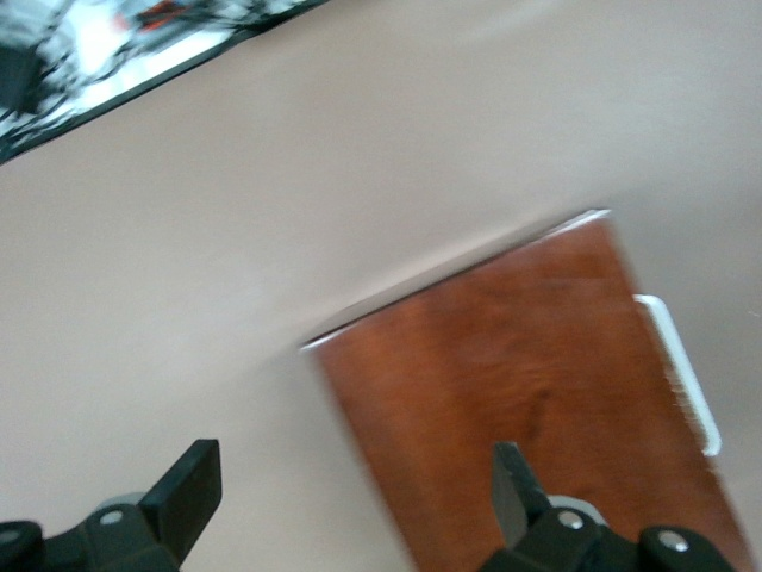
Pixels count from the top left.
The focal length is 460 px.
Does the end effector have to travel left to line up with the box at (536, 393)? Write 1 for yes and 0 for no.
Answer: 0
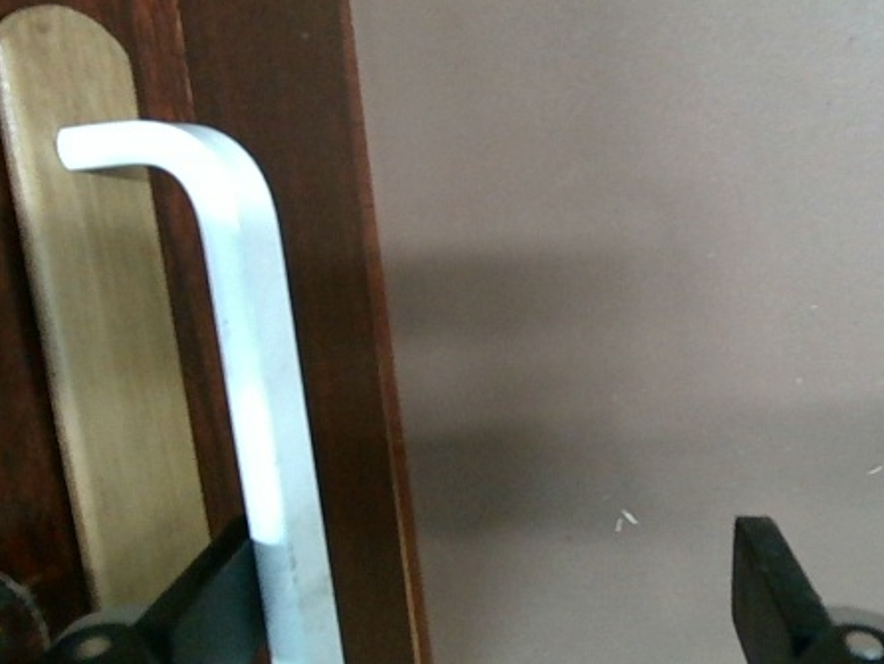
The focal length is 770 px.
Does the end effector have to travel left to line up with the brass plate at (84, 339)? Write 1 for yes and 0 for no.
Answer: 1
